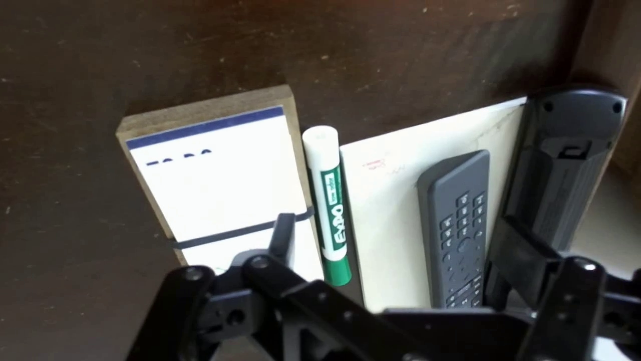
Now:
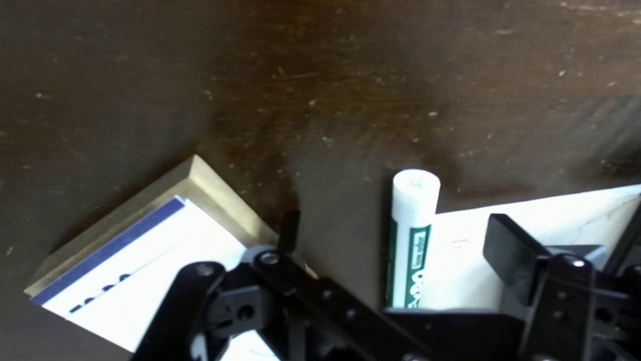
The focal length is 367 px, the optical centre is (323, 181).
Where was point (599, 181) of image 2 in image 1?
[485, 98]
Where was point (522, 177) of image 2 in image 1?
[416, 102]
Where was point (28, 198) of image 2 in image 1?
[13, 164]
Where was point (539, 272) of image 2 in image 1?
on the gripper
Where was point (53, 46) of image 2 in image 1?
[6, 39]
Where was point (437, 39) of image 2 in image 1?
out of view
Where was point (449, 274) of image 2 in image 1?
[372, 192]
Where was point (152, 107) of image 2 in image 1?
[94, 78]
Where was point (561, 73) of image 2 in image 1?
[424, 10]
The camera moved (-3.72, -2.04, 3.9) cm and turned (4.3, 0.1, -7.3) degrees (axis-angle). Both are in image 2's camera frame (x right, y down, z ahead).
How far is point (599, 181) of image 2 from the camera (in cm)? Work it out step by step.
Match in image 1: (485, 98)
Lens distortion: small
Without the rotation = (485, 98) rotated by (-4.3, -0.1, 7.3) degrees = (490, 147)
Disparity in x = 490 − 599 = -109 px
Pixels from centre = 490 − 323 = 167 px
Depth = (focal length × move right − pixels from centre × move ahead) ÷ disparity = (367 × (-3.72) − 167 × 3.9) ÷ (-109) = (-1365.24 − 651.3) ÷ (-109) = -2016.54 ÷ (-109) = 18.5 cm
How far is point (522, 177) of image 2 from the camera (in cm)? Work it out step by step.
Match in image 1: (416, 102)
Lens distortion: small
Without the rotation = (416, 102) rotated by (-4.3, -0.1, 7.3) degrees = (422, 143)
Disparity in x = 422 − 522 = -100 px
Pixels from centre = 422 − 323 = 99 px
Depth = (focal length × move right − pixels from centre × move ahead) ÷ disparity = (367 × (-3.72) − 99 × 3.9) ÷ (-100) = (-1365.24 − 386.1) ÷ (-100) = -1751.34 ÷ (-100) = 17.5 cm
